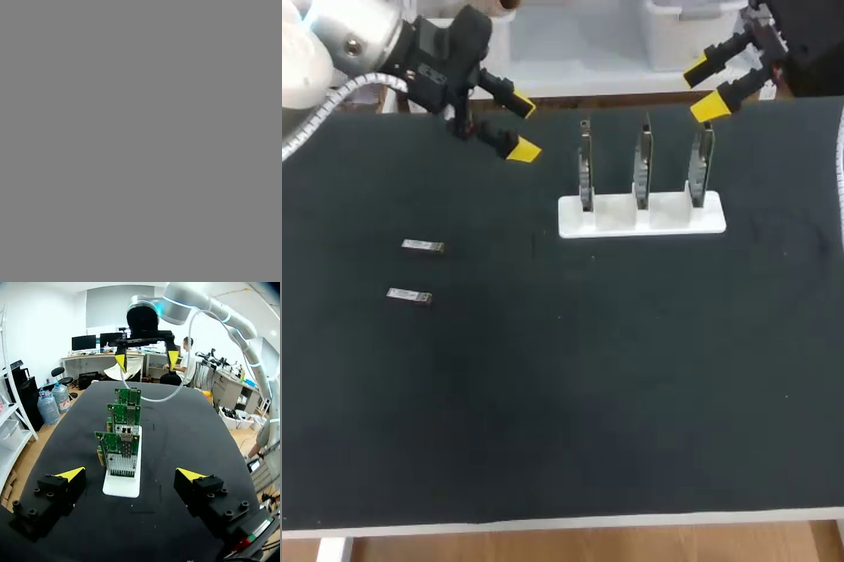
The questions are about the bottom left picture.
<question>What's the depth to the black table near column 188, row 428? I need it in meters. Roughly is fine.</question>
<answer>0.42 meters</answer>
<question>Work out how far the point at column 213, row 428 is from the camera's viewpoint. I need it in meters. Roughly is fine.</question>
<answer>0.43 meters</answer>
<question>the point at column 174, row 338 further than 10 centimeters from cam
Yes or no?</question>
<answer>yes</answer>
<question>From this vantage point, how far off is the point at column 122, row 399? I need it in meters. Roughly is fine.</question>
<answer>0.30 meters</answer>
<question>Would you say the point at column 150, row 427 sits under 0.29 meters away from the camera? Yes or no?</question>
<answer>no</answer>
